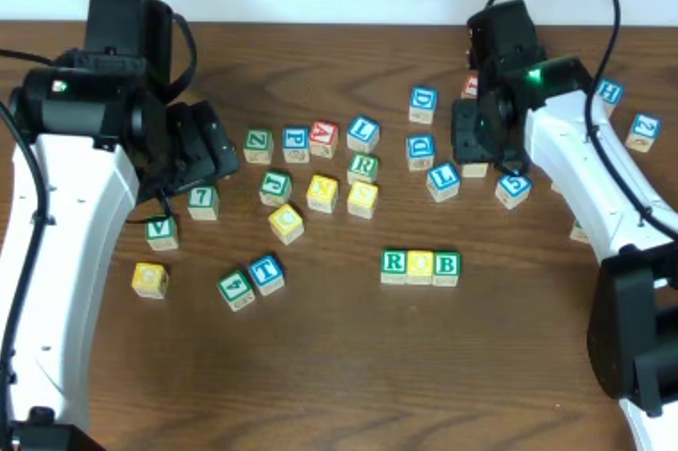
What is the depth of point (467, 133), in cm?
88.6
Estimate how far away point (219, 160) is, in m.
0.717
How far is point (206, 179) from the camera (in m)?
0.702
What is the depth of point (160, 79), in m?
0.598
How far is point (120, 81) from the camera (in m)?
0.513
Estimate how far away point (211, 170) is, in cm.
69.6
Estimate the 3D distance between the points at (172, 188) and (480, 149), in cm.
35.3
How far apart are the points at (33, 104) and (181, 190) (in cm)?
20.2
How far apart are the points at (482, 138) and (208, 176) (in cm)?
31.5
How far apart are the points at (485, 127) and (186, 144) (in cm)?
31.5
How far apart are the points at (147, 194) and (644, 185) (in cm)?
40.5
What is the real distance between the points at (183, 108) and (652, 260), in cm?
40.1
